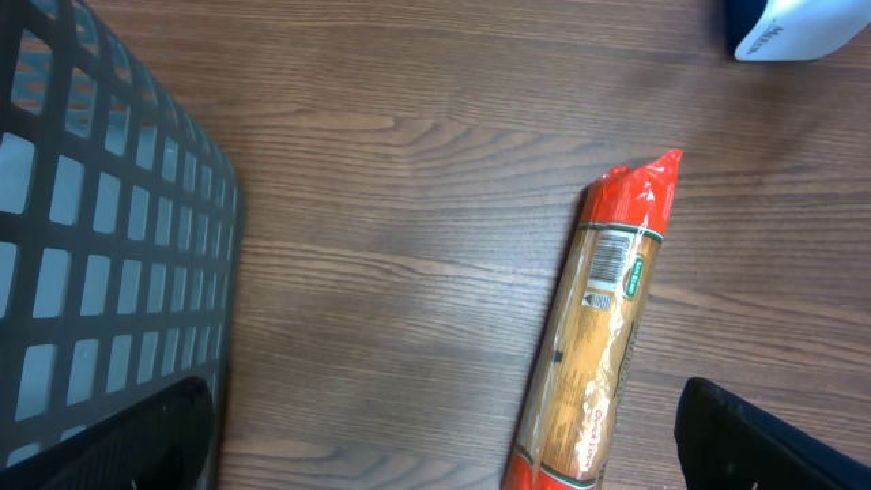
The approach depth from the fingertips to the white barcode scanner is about 32 cm.
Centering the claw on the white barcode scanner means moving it 28 cm right and 7 cm up.
